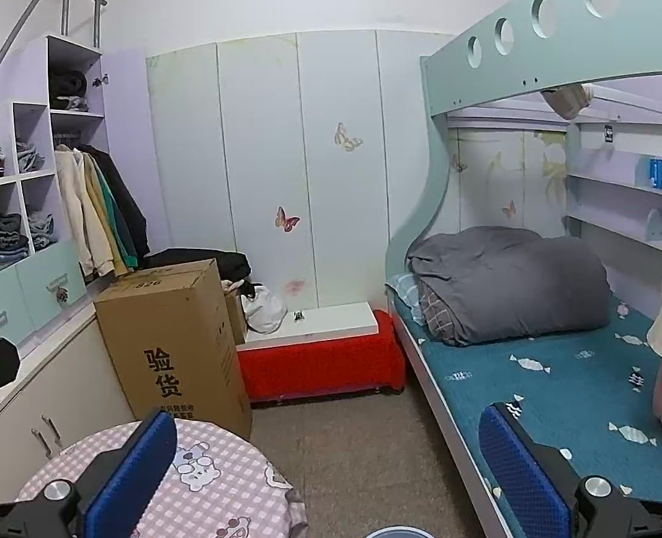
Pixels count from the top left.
Q1. distance camera point x=432, y=380
Answer in a sentence.
A1. Point x=432, y=380 appears at a camera distance of 1.31 m.

Q2. What's the 3D distance point x=396, y=331 to point x=132, y=165? Answer in a sentence.
A2. Taking depth into account, point x=396, y=331 and point x=132, y=165 are 1.62 m apart.

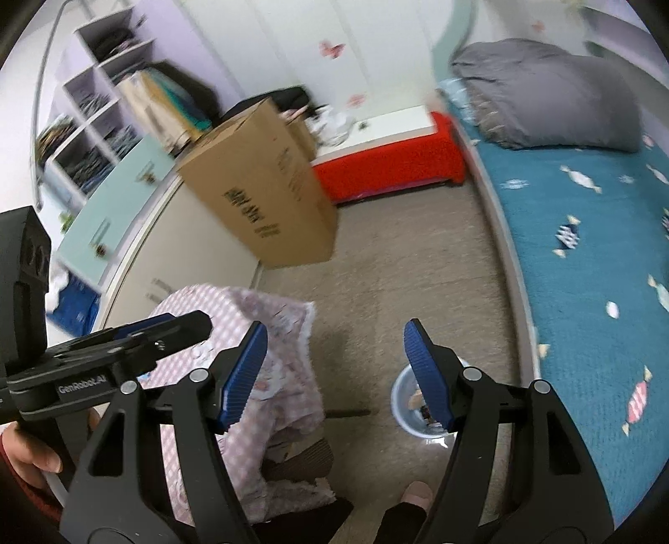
Q3. distance camera point x=323, y=104
Answer in a sentence.
A3. Point x=323, y=104 appears at a camera distance of 1.37 m.

Q4. What's the 3D distance point x=240, y=317 to point x=323, y=104? Answer in a sentence.
A4. Taking depth into account, point x=240, y=317 and point x=323, y=104 are 1.40 m apart.

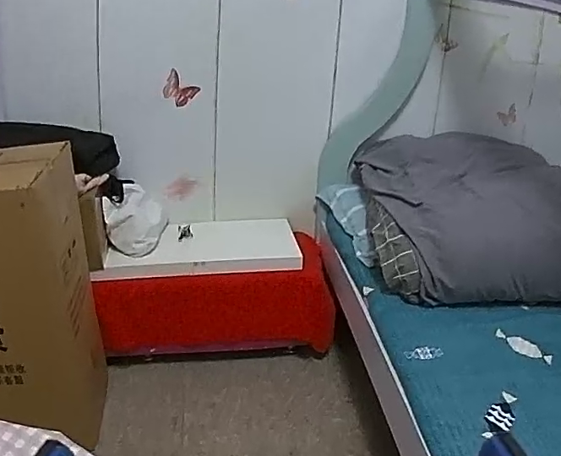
Q5. distance camera point x=135, y=34
Answer in a sentence.
A5. Point x=135, y=34 appears at a camera distance of 1.60 m.

Q6. What's the 3D distance point x=493, y=192 to point x=394, y=340? Answer in a sentence.
A6. Taking depth into account, point x=493, y=192 and point x=394, y=340 are 0.55 m apart.

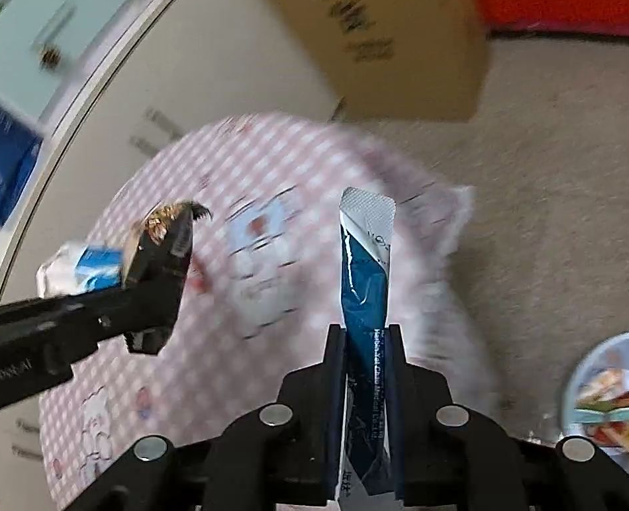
Q7. distance camera point x=171, y=165
Answer in a sentence.
A7. Point x=171, y=165 appears at a camera distance of 0.49 m.

Q8. What's the 3D distance point x=387, y=339 to point x=624, y=28? Answer in a sentence.
A8. Taking depth into account, point x=387, y=339 and point x=624, y=28 are 1.35 m apart.

